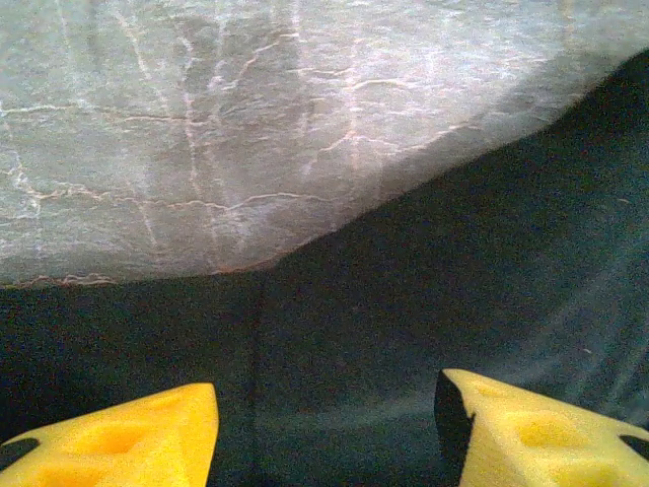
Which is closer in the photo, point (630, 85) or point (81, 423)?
point (81, 423)

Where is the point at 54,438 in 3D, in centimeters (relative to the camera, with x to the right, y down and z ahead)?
(-4.4, 3.2, 6.5)

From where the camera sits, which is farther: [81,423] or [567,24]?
[567,24]

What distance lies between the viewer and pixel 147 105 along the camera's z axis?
0.10m

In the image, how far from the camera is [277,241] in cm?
12.4

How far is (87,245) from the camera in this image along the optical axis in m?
0.11

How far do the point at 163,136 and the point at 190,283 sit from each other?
42 mm

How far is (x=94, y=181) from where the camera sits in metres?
0.11

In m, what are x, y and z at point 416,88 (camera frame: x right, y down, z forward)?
(0.028, -0.044, 0.113)

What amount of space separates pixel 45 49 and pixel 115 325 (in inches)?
2.79

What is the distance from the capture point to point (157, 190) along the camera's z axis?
0.11 meters

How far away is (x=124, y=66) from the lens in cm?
9.8

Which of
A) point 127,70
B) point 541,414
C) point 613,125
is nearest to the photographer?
point 541,414

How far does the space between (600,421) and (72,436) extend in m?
0.09

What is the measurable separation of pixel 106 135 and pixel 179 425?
0.248 ft

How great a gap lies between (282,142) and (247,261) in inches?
1.49

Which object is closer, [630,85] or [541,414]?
[541,414]

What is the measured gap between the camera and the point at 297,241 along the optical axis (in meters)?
0.12

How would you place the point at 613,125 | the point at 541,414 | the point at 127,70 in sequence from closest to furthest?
the point at 541,414
the point at 127,70
the point at 613,125

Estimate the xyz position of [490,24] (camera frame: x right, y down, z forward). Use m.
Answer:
(0.048, -0.061, 0.110)

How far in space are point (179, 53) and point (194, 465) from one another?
94 millimetres

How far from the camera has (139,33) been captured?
0.10 metres

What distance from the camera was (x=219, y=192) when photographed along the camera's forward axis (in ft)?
0.38
